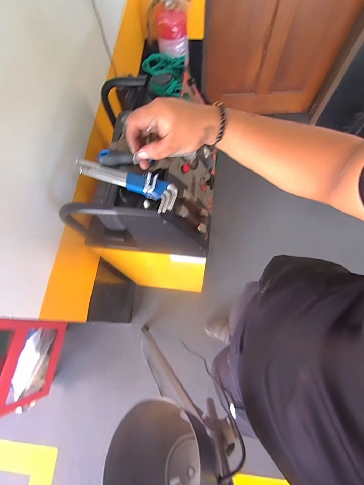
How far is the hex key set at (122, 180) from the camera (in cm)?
44.2
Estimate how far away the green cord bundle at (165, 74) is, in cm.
55.7
